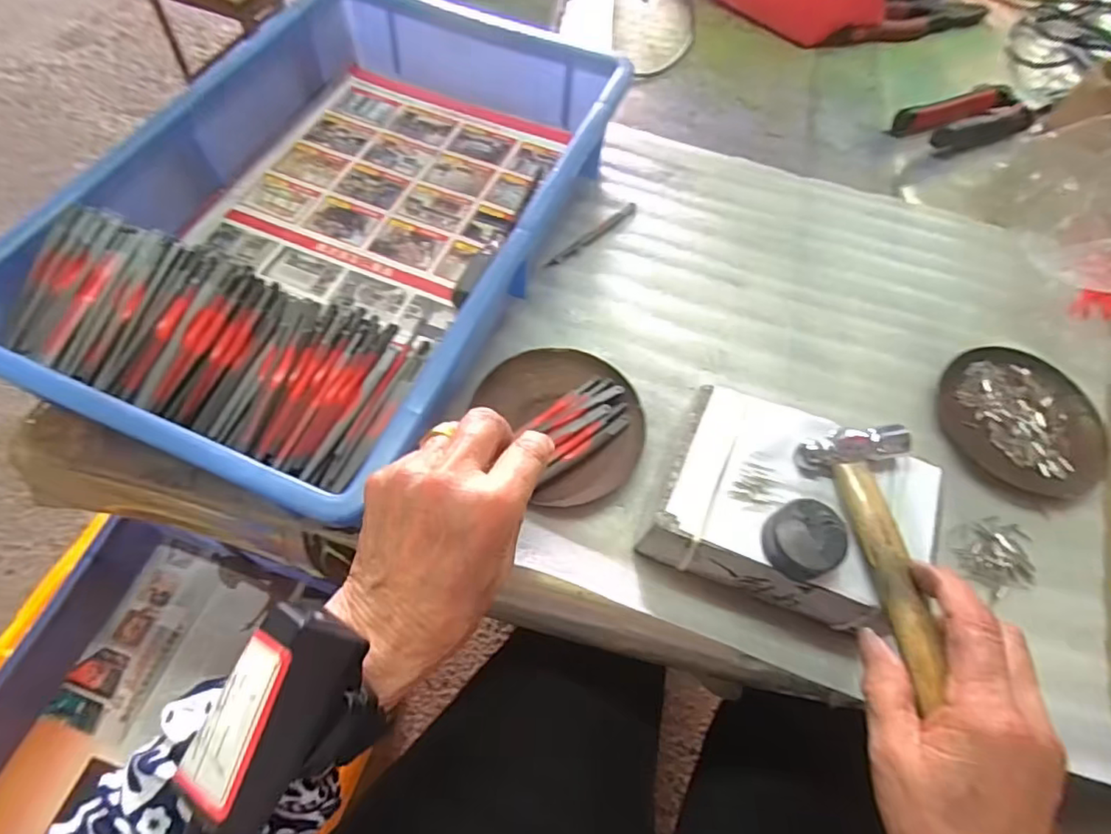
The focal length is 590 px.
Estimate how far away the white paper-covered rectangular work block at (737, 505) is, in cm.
34.5
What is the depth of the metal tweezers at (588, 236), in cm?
48.4
